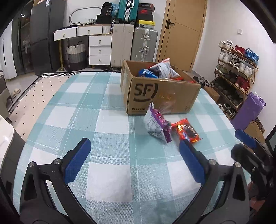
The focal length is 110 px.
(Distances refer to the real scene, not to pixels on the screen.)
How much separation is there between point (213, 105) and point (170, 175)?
1.318ft

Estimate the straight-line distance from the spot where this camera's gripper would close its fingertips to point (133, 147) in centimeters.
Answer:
9.6

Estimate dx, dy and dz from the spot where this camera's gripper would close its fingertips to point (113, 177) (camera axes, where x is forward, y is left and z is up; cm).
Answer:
(2.6, 3.8, -8.8)

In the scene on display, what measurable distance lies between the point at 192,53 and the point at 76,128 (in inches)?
107.65

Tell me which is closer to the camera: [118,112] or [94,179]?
[94,179]

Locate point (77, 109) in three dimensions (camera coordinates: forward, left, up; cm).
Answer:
(27.3, 16.5, -0.2)

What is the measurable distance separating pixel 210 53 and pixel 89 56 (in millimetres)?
2408

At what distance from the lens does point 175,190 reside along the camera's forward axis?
0.144 m

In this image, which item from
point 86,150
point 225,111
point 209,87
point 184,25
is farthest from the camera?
point 184,25

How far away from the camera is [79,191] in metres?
0.121

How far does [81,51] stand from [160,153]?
71.44 inches

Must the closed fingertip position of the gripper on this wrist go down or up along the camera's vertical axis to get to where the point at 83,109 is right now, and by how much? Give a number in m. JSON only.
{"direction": "up", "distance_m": 0.033}

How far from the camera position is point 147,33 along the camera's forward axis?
1.272 m

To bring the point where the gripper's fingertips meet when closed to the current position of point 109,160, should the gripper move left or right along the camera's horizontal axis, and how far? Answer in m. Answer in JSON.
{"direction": "left", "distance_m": 0.049}

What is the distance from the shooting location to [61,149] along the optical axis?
175 mm

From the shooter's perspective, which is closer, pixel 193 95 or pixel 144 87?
pixel 144 87

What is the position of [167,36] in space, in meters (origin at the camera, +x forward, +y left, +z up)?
(1.764, -0.672, 1.507)

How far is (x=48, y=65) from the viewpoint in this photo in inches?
51.91

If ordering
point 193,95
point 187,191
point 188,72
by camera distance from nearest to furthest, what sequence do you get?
1. point 187,191
2. point 193,95
3. point 188,72

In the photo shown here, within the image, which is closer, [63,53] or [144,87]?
[144,87]

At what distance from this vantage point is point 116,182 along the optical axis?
0.150 meters

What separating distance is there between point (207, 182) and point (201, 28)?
2.910 metres

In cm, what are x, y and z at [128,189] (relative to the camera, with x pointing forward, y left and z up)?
(14.4, 1.2, -13.9)

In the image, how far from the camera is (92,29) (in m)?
1.149

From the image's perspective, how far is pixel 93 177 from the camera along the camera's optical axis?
0.150 meters

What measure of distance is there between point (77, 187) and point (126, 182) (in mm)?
91

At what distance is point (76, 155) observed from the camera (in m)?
0.072
